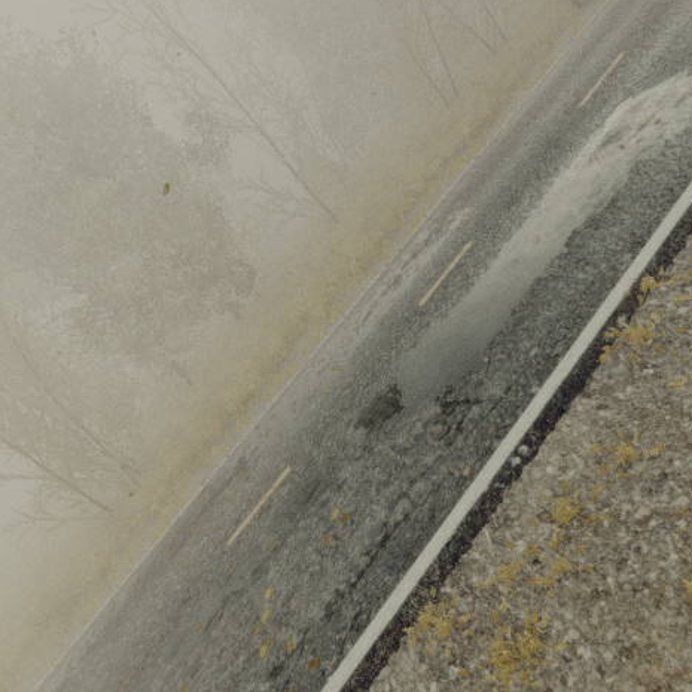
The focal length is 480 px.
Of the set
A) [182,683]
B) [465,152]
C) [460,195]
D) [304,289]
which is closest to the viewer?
[182,683]

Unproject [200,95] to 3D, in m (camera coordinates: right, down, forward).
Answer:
(-5.77, -9.84, 19.95)

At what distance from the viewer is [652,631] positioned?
274cm

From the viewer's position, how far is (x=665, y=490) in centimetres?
329

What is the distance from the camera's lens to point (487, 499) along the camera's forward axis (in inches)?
169

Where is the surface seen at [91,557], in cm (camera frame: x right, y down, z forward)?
(-732, 612, 1341)

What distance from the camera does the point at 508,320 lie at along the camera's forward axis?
595cm

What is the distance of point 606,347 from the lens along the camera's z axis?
14.7 ft

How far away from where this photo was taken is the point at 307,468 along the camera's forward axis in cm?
708

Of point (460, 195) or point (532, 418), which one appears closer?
point (532, 418)

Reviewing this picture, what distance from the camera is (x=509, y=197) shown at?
8639 millimetres

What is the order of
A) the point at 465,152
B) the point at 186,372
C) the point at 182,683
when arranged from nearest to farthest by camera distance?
the point at 182,683, the point at 465,152, the point at 186,372

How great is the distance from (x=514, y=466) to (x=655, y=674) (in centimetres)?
195

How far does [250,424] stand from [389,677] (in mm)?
8407

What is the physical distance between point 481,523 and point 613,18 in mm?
12994

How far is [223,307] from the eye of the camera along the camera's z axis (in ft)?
69.3

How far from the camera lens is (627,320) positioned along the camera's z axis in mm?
4685

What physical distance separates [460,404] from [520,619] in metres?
2.50

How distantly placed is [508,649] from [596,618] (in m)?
0.66

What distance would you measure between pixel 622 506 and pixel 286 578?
383 centimetres

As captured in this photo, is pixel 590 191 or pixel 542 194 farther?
pixel 542 194

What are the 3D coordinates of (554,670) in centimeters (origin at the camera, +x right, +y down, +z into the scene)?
(139, 216, 297)

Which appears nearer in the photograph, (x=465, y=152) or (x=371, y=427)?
(x=371, y=427)
